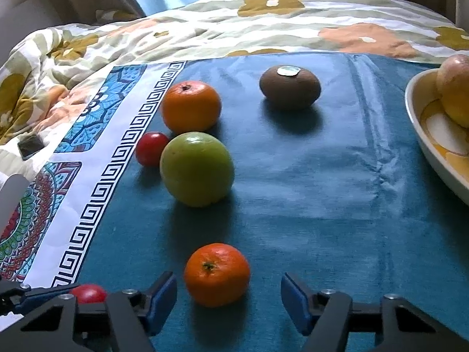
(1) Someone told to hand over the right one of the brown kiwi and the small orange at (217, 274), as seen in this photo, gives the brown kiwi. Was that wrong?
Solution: No.
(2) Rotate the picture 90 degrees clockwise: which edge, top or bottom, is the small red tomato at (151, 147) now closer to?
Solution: Top.
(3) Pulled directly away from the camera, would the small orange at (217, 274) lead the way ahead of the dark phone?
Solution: No.
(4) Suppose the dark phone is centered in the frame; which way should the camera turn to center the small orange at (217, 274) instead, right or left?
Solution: Right.
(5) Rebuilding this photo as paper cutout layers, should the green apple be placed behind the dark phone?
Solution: No.
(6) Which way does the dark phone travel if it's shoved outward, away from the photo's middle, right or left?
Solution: Left.
